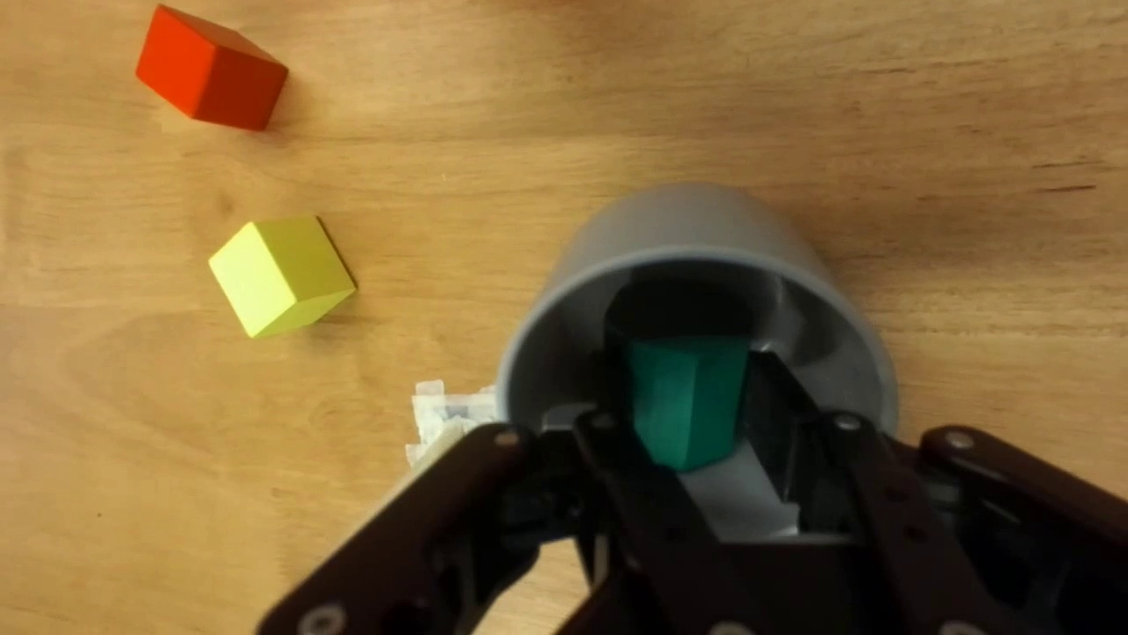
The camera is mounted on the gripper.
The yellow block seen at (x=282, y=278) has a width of 1.7 in.
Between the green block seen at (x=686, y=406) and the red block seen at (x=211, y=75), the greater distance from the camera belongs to the red block.
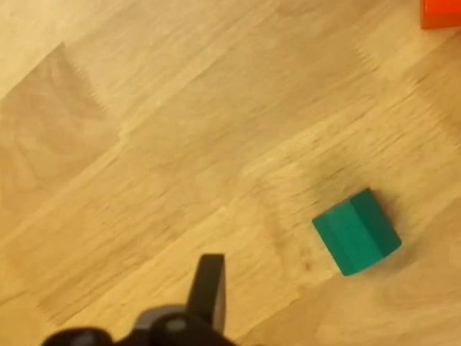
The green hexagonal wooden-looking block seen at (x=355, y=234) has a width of 1.5 in.
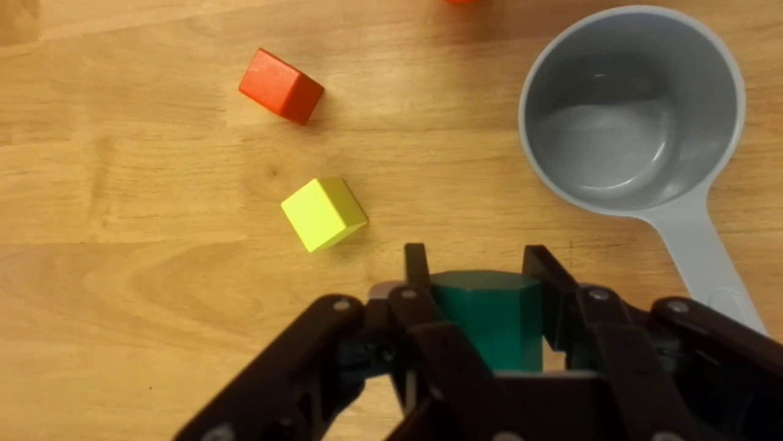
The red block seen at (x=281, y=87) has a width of 1.1 in.
